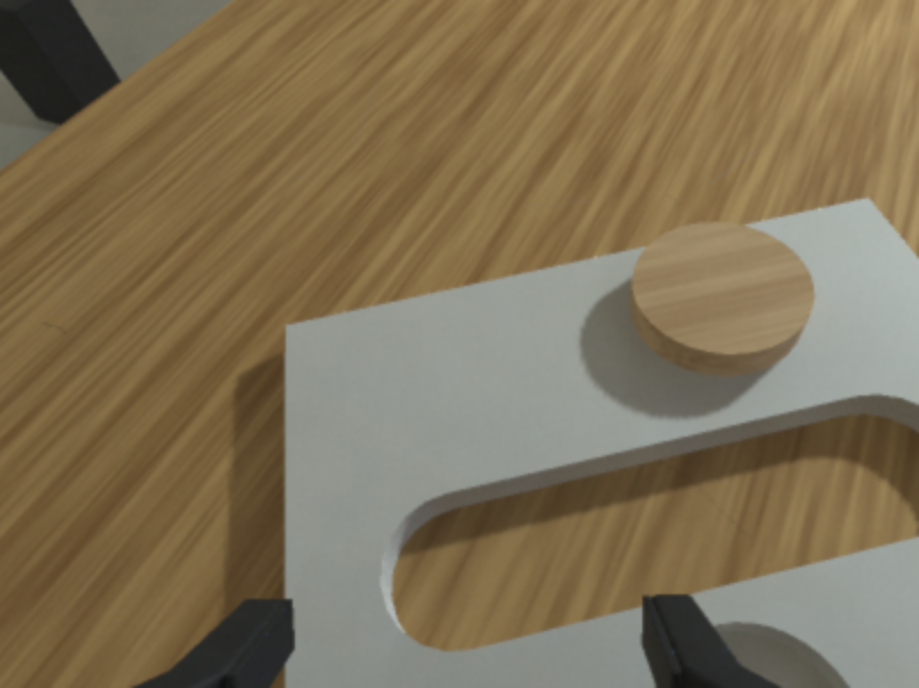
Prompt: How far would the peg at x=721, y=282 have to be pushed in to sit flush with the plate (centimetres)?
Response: 1.1 cm

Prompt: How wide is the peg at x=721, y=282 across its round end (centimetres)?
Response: 5.4 cm

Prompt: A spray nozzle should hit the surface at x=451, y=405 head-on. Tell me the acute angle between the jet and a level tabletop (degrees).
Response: 90 degrees

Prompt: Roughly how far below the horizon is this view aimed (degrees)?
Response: 51 degrees

